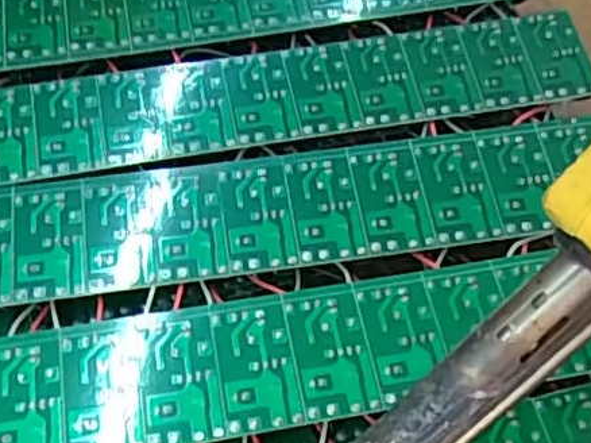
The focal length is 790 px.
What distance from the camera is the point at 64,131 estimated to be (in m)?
0.25

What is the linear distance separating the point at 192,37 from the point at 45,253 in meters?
0.09

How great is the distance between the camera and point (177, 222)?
23.4cm

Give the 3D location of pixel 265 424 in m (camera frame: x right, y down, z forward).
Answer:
(-0.008, 0.052, 0.201)

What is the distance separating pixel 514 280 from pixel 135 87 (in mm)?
132

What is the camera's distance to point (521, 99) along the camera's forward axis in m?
0.26

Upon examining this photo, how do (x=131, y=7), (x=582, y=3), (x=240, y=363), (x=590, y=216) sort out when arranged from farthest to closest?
(x=582, y=3), (x=131, y=7), (x=240, y=363), (x=590, y=216)

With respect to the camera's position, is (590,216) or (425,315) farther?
(425,315)

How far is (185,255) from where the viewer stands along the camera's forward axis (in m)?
0.23

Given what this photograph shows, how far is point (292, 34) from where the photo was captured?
271 mm

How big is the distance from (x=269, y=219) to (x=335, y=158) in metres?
0.03

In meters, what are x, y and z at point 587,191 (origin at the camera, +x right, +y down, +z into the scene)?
(0.055, -0.006, 0.150)

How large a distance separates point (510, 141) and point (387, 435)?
0.403 feet

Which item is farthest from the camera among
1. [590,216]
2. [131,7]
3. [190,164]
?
[131,7]

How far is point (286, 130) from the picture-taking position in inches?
9.84

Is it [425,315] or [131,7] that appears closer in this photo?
[425,315]

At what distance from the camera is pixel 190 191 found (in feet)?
0.78

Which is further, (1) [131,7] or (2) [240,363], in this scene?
(1) [131,7]

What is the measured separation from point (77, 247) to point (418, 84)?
0.12 m

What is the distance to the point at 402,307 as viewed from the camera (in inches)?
8.63

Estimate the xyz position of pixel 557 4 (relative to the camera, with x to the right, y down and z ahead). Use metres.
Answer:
(0.108, -0.089, 0.326)

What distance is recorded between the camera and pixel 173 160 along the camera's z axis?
245 mm

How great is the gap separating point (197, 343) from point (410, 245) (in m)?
0.07
